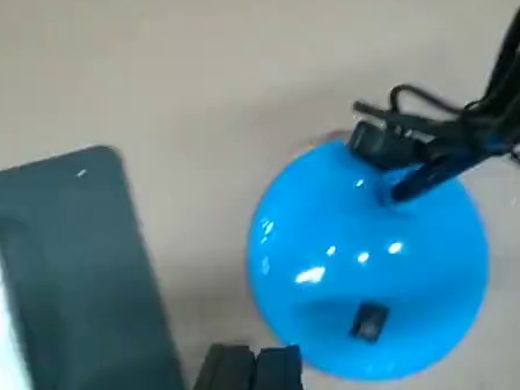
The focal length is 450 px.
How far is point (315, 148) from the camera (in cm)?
25.6
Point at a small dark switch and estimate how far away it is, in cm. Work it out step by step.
Location: (371, 321)
Endpoints: (363, 339), (376, 303)
Apparent size = √((376 - 363)² + (339 - 303)²) = 38 px
True size ≈ 1.9 cm
Distance = focal length × true size / apparent size = 450 × 1.9 / 38 = 22.5 cm
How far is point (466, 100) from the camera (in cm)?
27.8
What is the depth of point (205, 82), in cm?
26.1
